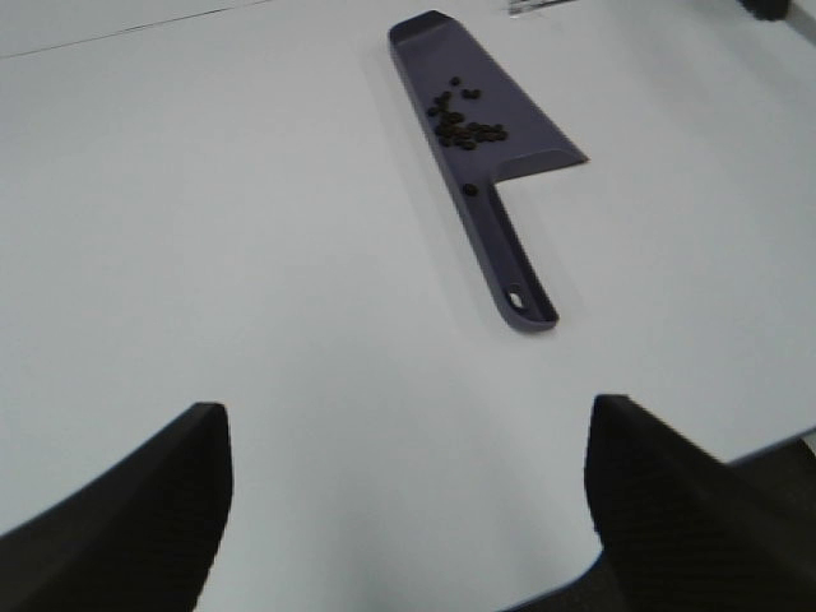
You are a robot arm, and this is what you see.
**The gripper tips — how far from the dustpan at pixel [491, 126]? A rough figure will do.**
About 43 cm.

